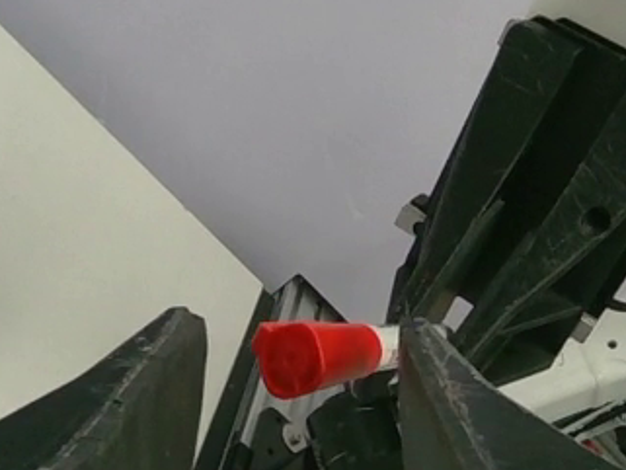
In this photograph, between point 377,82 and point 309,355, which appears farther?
point 377,82

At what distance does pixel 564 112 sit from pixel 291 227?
646 millimetres

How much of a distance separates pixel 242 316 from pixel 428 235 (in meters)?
0.564

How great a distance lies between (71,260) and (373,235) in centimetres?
33.9

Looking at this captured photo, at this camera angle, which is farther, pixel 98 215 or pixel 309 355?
pixel 98 215

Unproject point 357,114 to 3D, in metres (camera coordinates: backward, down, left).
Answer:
(-0.826, -0.118, -0.044)

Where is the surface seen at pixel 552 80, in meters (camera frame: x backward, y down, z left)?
(-0.253, -0.046, -0.072)

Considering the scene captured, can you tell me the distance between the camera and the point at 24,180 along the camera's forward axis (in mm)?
678

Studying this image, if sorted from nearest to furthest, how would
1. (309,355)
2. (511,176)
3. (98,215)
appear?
(309,355) → (511,176) → (98,215)

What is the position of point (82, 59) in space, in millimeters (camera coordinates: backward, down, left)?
(-836, -174, 227)

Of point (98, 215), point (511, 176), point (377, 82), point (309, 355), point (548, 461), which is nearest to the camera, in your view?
point (548, 461)

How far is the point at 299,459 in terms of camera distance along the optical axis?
63.2cm

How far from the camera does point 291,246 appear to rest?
90.7 cm

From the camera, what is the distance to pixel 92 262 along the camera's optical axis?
26.99 inches

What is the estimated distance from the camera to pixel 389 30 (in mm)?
784

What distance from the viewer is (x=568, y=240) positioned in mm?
248

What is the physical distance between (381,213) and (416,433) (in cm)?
78.1

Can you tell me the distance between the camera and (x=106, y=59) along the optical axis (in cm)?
83.3

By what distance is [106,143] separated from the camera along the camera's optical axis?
800mm

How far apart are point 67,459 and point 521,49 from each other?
210 mm

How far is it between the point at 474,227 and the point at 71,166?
1.812ft

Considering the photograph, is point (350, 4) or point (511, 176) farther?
point (350, 4)

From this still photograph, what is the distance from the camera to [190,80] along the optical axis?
2.730 ft
